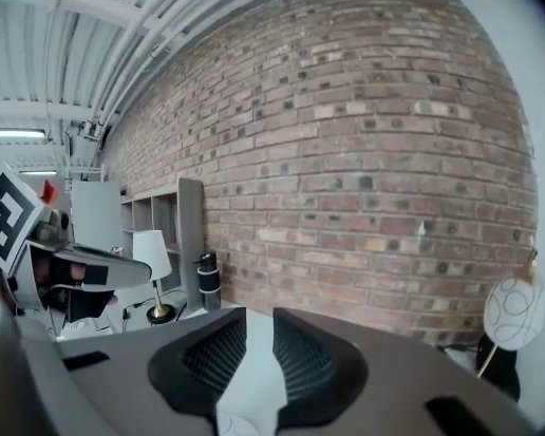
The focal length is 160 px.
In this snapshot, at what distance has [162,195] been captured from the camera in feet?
2.269

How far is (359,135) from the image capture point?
436 mm

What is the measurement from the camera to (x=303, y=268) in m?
0.529

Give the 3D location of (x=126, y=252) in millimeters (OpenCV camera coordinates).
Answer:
(-1167, 261, 971)

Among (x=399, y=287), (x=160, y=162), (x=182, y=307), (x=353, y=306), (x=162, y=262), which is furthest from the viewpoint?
(x=160, y=162)

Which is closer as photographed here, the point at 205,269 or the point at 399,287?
the point at 399,287

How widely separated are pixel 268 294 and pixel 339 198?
17.11 inches

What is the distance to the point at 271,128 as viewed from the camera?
0.557 metres

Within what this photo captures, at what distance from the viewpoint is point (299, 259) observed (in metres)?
0.535

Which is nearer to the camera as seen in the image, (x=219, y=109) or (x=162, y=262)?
(x=162, y=262)

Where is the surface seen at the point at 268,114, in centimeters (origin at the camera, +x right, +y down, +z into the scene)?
(-0.8, -39.1, 55.7)

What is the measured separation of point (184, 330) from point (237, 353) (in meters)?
0.048

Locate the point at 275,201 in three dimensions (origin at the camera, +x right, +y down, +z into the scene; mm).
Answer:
(10, -60, 566)

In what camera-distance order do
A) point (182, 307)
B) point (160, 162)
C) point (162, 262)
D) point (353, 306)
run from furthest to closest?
point (160, 162) → point (182, 307) → point (162, 262) → point (353, 306)

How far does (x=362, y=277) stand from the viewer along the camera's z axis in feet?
1.466

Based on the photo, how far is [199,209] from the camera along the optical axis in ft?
2.319

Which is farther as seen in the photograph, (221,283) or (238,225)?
(221,283)

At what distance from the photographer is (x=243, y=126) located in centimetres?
60.9

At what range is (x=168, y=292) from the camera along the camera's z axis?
72.0 cm

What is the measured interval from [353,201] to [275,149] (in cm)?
31.5

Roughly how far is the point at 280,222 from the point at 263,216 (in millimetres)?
69

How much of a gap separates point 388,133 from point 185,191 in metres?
0.764

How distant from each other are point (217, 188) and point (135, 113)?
1.583 metres
